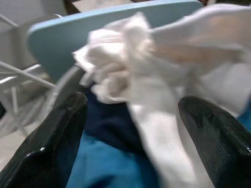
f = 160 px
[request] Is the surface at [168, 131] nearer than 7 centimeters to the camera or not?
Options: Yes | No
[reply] No
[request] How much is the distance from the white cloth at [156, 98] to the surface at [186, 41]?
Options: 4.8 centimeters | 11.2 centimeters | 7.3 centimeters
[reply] 4.8 centimeters
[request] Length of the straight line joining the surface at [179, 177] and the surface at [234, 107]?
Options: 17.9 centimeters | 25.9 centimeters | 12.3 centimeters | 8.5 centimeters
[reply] 8.5 centimeters
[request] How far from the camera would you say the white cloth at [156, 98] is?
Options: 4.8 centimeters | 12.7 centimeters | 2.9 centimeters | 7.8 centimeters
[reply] 12.7 centimeters
